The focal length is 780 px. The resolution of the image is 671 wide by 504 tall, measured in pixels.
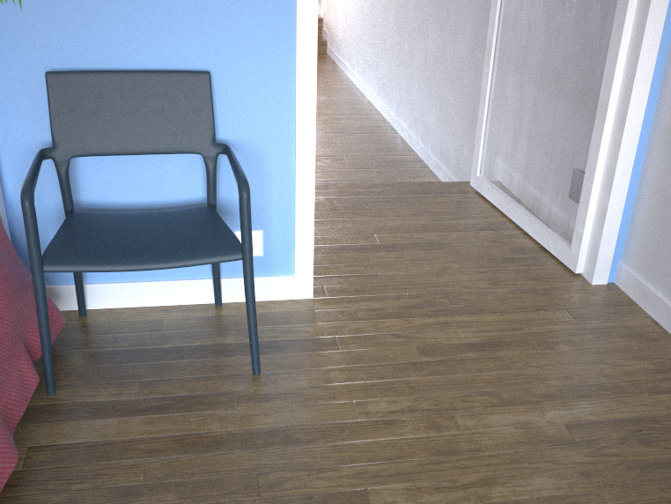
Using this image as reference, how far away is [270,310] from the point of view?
2.29 m

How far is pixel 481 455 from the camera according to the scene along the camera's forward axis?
1.69m

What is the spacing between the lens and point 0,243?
190cm

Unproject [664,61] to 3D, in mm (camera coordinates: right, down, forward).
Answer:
(948, -547, 2275)

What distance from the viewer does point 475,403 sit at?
73.9 inches

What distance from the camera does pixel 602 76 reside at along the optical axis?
7.91 ft

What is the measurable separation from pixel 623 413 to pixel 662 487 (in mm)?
274

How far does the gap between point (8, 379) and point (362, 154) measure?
133 inches

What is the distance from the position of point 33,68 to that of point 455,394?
1.32m

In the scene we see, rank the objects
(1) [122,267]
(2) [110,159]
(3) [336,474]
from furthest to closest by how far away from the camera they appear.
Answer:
1. (2) [110,159]
2. (1) [122,267]
3. (3) [336,474]

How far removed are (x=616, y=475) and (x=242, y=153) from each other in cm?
126

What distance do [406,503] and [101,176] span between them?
3.94ft

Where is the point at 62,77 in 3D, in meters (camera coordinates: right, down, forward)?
(-0.66, -0.42, 1.96)

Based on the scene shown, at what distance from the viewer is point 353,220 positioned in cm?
299

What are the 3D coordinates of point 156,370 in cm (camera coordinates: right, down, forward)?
(-45, 30, 197)

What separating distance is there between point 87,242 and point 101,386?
0.35 meters

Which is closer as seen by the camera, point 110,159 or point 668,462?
point 668,462

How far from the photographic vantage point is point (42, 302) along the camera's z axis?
69.6 inches

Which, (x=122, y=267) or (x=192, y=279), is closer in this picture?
(x=122, y=267)

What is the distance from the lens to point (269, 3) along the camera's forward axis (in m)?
2.04

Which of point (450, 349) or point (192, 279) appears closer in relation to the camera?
point (450, 349)

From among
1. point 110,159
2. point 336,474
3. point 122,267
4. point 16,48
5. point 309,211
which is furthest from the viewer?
point 309,211

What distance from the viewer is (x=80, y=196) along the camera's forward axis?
7.04 feet
